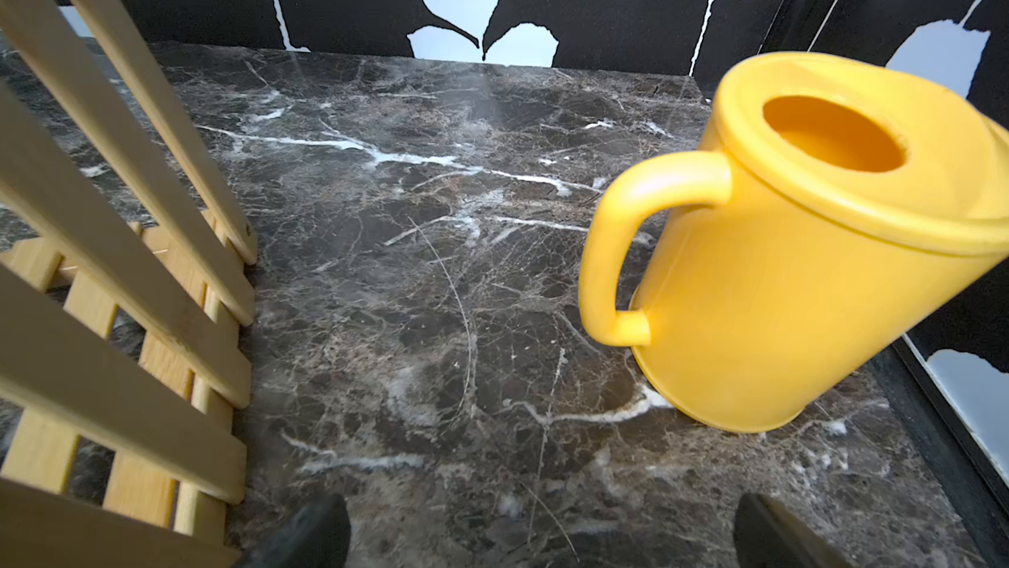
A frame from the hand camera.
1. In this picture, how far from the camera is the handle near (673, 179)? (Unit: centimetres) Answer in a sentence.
From the lens, the handle near (673, 179) is about 12.4 cm away.
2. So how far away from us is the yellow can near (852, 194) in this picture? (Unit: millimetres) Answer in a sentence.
From where the picture was taken, the yellow can near (852, 194) is about 102 mm away.
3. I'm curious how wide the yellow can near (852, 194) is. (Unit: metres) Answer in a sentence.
Side to side, the width of the yellow can near (852, 194) is about 0.093 m.
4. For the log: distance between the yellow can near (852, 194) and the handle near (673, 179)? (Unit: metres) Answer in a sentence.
Between the yellow can near (852, 194) and the handle near (673, 179), the distance is 0.045 m.
